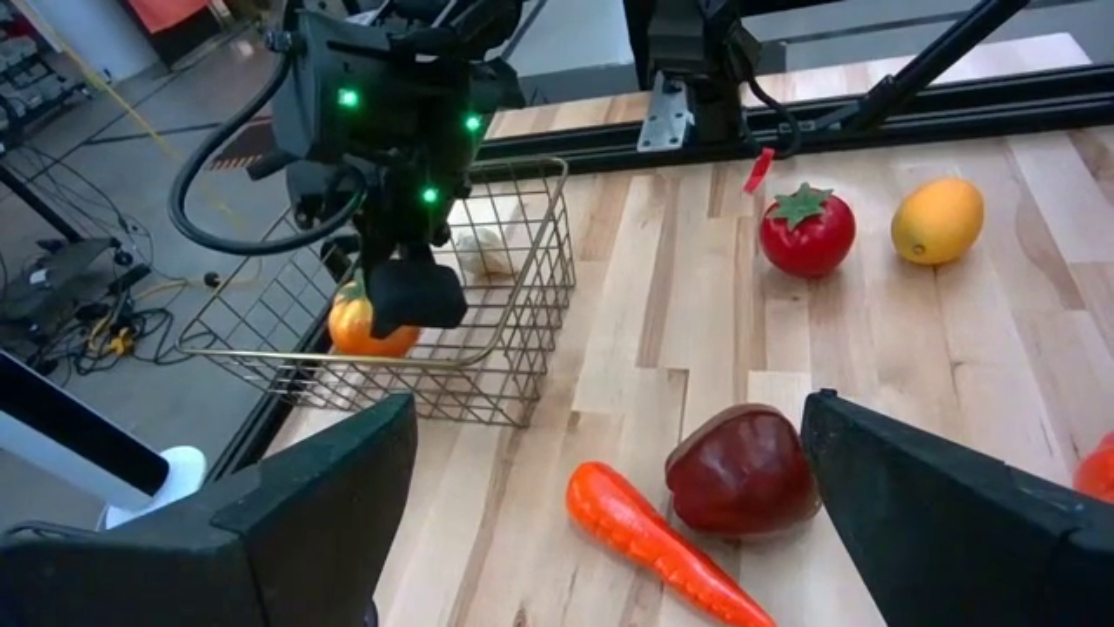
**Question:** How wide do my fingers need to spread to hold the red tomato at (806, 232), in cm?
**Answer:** I'd say 6.7 centimetres.

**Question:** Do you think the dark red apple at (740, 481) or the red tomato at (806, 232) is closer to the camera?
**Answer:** It's the dark red apple.

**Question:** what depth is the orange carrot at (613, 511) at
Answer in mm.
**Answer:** About 340 millimetres.

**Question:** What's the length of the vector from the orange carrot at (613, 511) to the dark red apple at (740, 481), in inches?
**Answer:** Looks like 3.2 inches.

